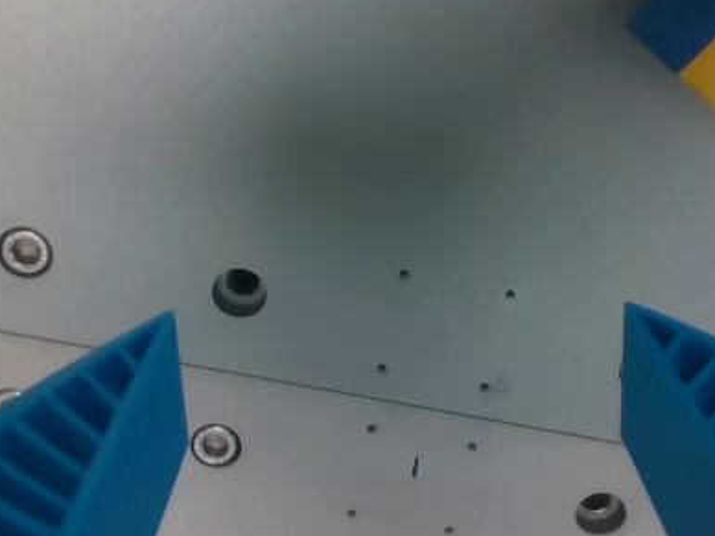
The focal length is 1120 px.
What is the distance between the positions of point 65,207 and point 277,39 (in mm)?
87

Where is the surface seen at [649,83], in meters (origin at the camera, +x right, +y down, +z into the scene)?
(0.088, -0.056, 0.337)

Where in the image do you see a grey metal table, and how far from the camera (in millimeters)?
[349, 43], 333 millimeters

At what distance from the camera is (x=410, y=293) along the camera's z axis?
1.213 feet

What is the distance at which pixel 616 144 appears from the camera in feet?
1.134

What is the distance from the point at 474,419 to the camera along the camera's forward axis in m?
0.391

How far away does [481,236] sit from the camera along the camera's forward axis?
0.360 metres

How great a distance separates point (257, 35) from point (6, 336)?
13.4cm

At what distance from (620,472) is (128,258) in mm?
188

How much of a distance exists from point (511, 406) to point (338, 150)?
0.112 meters

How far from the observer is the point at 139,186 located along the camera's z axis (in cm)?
35.4

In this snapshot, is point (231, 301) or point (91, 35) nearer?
point (91, 35)

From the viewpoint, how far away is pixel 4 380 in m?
0.385

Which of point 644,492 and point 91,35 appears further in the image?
point 644,492

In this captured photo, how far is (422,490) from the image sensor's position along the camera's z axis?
1.329ft

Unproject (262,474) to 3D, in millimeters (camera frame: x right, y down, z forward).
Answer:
(-34, 74, 402)

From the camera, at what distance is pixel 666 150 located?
0.347 meters
